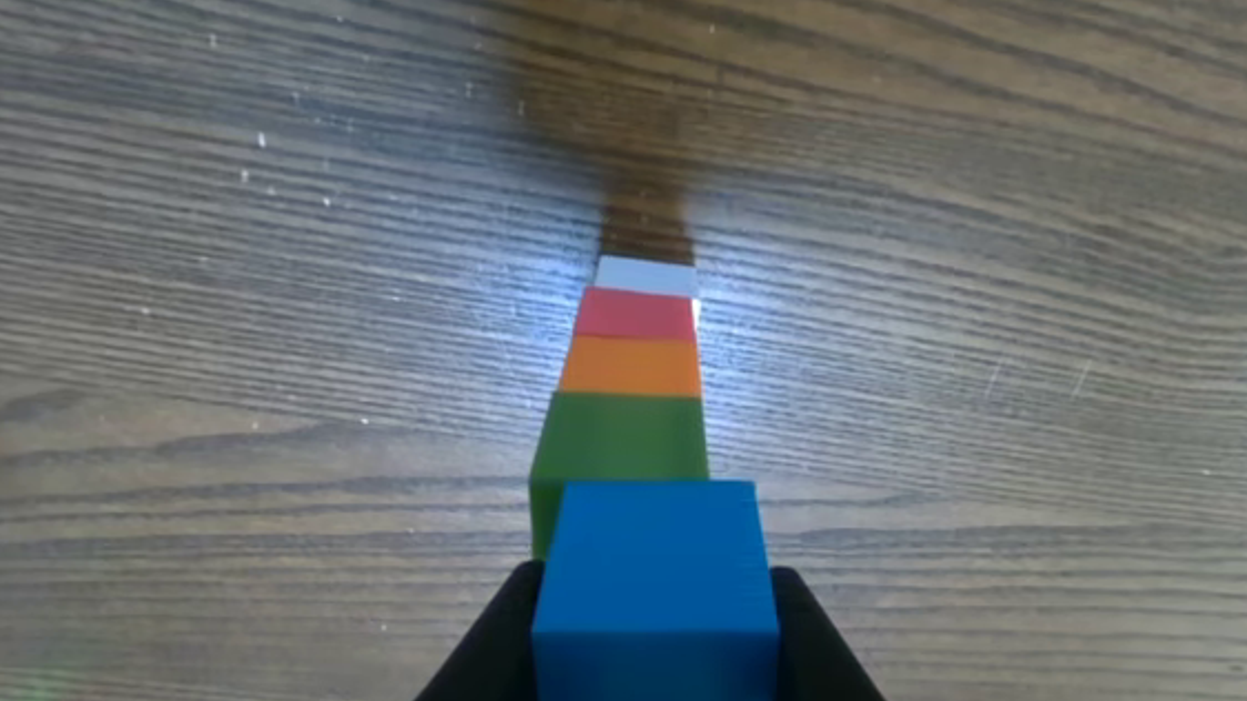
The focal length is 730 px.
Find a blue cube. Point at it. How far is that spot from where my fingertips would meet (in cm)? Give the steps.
Where the fingertips would meet: at (668, 605), depth ~ 9.9 cm
Blue cube: at (657, 620), depth ~ 7.6 cm
Forward = object depth - fingertip depth = 7.6 - 9.9 = -2.3 cm
Right of the fingertips ~ -0.1 cm
Down from the fingertips ~ -0.6 cm
Straight-line distance = sqrt(forward**2 + right**2 + down**2) = sqrt((-2.3)**2 + (-0.1)**2 + (-0.6)**2) = 2.4 cm
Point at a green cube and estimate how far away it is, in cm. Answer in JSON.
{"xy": [617, 438], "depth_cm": 11.5}
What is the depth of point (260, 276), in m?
0.196
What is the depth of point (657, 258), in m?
0.195
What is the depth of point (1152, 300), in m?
0.203
